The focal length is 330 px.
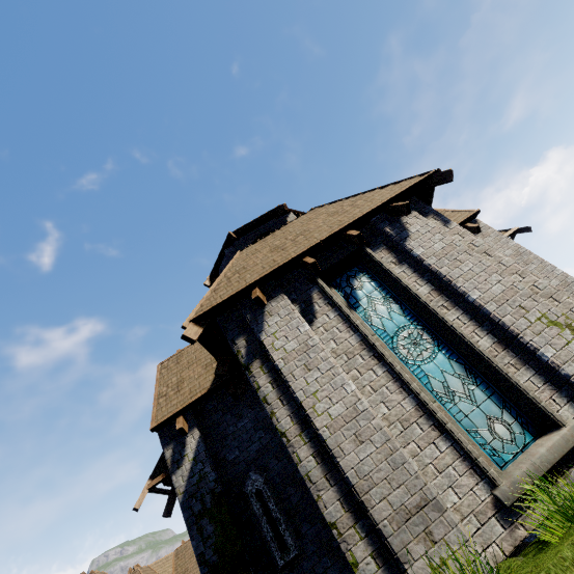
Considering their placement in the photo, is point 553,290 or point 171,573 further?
point 171,573

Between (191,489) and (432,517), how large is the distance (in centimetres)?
595

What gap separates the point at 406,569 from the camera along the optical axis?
4.47 meters

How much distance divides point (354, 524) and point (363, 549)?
0.98 feet

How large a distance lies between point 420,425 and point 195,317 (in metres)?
4.74

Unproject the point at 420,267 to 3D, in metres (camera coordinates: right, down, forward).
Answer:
(2.99, -0.45, 7.27)

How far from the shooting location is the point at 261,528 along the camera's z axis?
7.78 metres

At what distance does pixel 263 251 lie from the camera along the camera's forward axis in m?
9.45

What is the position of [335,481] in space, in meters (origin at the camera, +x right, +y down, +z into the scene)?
(0.78, 3.06, 5.38)

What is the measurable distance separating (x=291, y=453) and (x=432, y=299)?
158 inches

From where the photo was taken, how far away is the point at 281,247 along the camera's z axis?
29.2ft

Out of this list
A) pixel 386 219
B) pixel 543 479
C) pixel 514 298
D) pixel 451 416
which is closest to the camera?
pixel 543 479

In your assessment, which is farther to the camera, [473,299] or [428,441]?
[473,299]

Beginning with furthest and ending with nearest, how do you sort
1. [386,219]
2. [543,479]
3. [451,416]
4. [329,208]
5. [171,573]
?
[171,573], [329,208], [386,219], [451,416], [543,479]

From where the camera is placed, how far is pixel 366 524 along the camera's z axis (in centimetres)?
498

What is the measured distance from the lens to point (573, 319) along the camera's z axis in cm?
592

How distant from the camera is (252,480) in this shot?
8.32 meters

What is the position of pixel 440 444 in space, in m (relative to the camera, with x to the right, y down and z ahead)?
(2.46, 2.51, 5.33)

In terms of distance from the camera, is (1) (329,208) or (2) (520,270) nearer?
(2) (520,270)

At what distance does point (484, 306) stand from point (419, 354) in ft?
5.00

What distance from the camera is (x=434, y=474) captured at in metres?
5.14

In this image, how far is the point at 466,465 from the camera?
5.11 m

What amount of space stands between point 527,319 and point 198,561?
842cm
